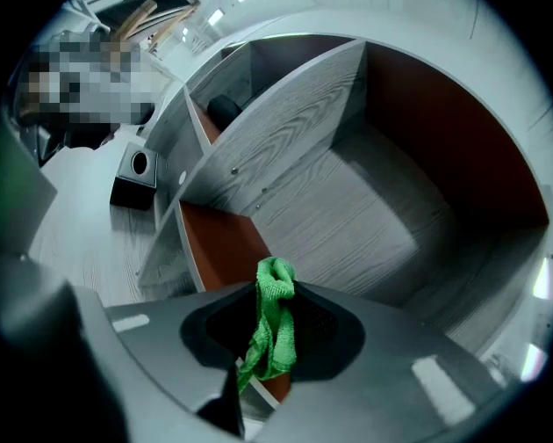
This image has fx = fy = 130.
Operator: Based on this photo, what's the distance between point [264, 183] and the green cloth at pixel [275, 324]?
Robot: about 16.6 centimeters
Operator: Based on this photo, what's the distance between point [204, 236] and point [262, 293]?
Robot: about 8.6 centimeters
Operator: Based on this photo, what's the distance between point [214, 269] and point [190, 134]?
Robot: about 60.0 centimeters
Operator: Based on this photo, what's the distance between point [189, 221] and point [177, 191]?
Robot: about 40.2 centimeters
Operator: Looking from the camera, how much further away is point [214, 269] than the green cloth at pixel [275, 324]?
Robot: about 3.6 centimeters
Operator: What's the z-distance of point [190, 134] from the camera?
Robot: about 43.4 centimeters
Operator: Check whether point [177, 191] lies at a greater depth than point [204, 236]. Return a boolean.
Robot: true
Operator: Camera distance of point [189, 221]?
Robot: about 12.1 centimeters
